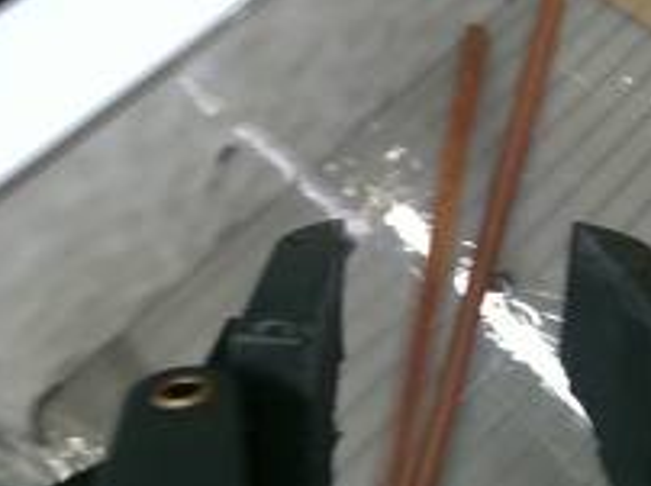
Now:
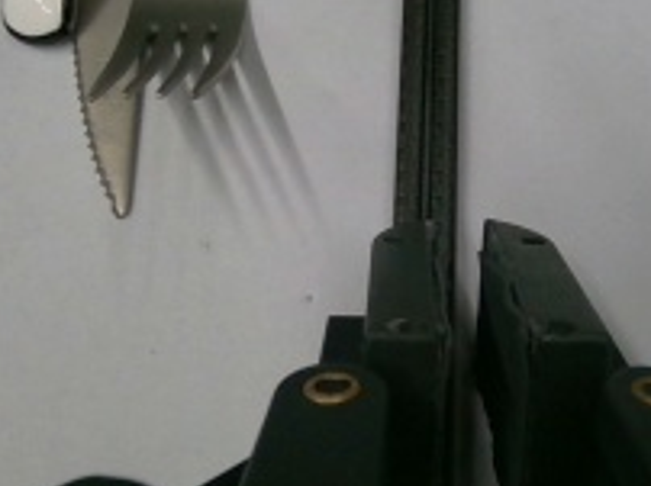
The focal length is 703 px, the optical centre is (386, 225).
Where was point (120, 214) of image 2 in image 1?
out of view
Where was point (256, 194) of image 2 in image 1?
out of view
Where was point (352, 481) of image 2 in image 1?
on the gripper
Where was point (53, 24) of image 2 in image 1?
out of view
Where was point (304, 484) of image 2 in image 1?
on the gripper
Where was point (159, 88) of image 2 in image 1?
out of view
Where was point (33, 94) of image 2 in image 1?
out of view
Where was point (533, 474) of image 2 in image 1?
on the gripper
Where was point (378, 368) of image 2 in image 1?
on the gripper
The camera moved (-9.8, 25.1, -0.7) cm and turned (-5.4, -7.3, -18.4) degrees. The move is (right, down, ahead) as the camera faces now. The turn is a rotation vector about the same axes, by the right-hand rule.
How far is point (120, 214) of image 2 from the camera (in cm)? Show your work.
In image 1: out of view, so can't triangulate
Estimated depth ~ 13.0 cm
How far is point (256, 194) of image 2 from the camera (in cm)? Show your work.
In image 1: out of view, so can't triangulate
Estimated depth ~ 13.0 cm
